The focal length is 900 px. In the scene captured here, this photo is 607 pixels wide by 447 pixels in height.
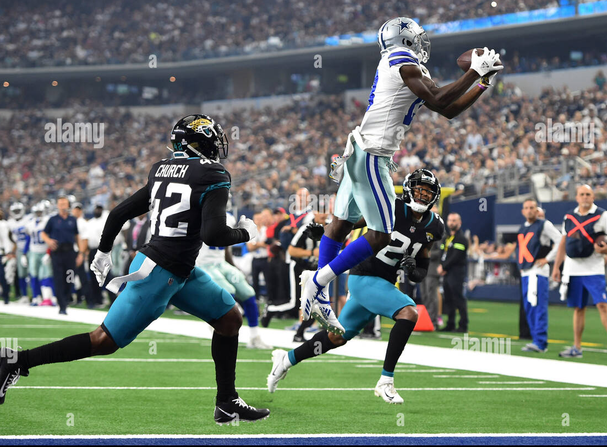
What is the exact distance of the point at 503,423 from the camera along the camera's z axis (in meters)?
6.59

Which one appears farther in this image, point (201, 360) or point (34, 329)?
point (34, 329)

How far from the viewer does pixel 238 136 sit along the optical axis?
4090 cm

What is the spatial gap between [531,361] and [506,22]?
86.4ft

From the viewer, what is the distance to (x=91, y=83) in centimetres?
5080

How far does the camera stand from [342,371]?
982cm

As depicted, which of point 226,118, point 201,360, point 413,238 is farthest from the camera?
point 226,118

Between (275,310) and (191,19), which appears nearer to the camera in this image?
(275,310)

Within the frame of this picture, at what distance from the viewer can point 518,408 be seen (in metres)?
7.31

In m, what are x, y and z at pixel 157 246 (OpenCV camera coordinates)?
(-0.96, 0.15, 5.94)

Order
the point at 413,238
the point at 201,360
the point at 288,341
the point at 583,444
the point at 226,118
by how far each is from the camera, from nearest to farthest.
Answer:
1. the point at 583,444
2. the point at 413,238
3. the point at 201,360
4. the point at 288,341
5. the point at 226,118

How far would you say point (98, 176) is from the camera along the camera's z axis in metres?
40.6

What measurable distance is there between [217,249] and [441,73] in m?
29.3

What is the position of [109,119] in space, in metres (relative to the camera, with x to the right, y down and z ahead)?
(-10.11, -5.38, 47.16)

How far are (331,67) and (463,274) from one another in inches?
1132

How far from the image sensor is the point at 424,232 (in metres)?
8.19

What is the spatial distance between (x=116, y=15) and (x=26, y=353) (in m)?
46.9

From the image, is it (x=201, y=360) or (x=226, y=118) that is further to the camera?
(x=226, y=118)

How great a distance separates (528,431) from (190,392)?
10.1 ft

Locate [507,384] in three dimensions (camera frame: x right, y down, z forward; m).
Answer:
(2.01, 1.59, 8.86)

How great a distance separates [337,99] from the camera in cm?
4053

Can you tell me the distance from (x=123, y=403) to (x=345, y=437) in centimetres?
221

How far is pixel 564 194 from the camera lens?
2274 centimetres
